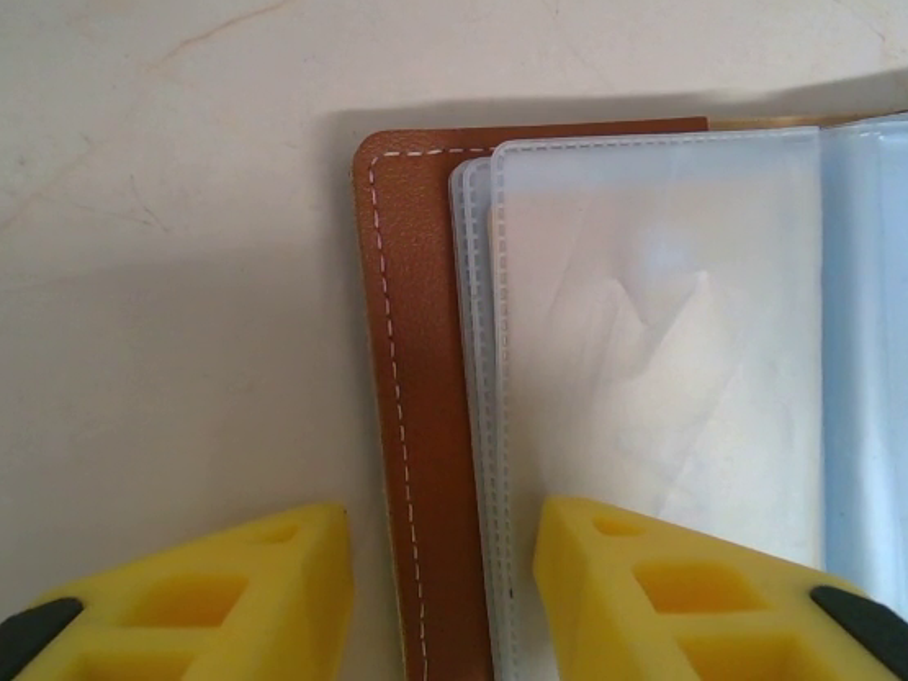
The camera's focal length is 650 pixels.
sideways alignment to the stitched brown cover at (x=401, y=169)	0.6 cm left
axial distance tip to the stitched brown cover at (x=401, y=169)	1.6 cm
